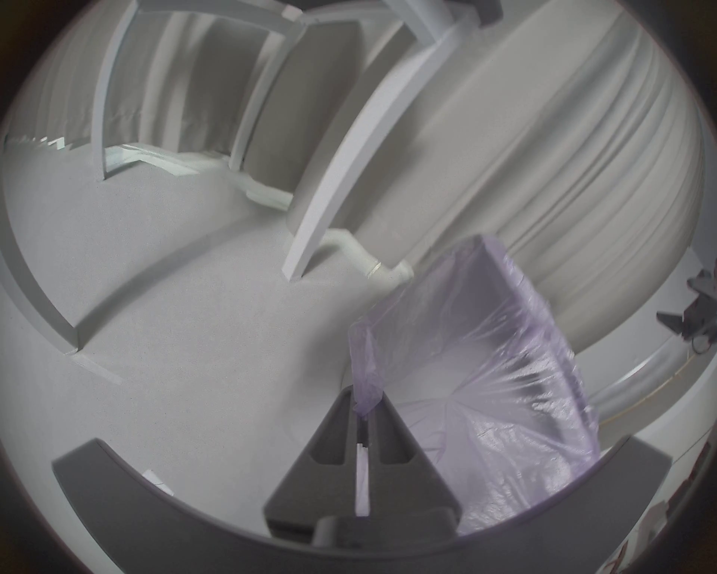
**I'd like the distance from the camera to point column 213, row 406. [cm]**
About 15.4 centimeters

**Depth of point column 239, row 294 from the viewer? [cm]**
About 24.7 centimeters

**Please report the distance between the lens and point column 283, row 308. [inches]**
About 10.8 inches

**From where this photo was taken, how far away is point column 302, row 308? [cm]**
About 29.4 centimeters

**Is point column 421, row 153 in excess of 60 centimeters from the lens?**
No

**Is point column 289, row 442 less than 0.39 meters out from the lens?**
Yes

